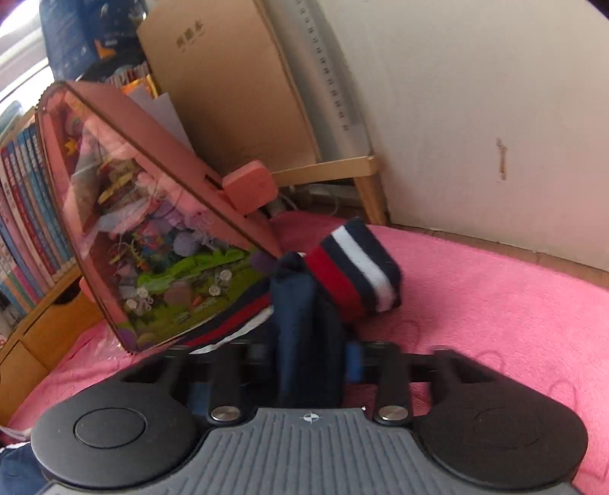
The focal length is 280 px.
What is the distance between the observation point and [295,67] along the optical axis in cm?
18.8

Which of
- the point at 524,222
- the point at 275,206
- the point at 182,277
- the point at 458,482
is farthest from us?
the point at 275,206

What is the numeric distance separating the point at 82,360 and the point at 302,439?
36.3 cm

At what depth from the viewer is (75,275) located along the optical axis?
0.284m

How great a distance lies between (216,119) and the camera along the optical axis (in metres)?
0.247

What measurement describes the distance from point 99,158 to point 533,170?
11.01 inches

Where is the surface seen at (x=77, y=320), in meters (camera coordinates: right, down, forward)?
(-0.306, 0.076, 0.277)

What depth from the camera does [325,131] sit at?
212 mm

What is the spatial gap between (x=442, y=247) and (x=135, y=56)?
15.93 inches

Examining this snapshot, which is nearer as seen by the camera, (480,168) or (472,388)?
(472,388)

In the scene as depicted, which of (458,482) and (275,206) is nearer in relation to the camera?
(458,482)

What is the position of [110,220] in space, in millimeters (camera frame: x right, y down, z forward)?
(-145, -30, 169)

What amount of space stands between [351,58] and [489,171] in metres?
0.125

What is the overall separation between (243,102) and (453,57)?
17.9cm

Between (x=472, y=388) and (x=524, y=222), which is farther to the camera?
(x=524, y=222)

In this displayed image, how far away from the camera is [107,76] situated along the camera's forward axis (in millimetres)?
232

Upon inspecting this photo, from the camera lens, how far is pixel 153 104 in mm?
212

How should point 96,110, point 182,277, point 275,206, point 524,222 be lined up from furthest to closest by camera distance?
point 275,206 → point 182,277 → point 524,222 → point 96,110

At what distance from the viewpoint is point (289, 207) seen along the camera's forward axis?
0.991 ft

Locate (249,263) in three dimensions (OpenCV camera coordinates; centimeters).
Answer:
(-4.5, 0.1, 20.9)

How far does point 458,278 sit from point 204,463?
172 mm

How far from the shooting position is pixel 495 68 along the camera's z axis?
0.112 metres

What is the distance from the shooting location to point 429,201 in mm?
205
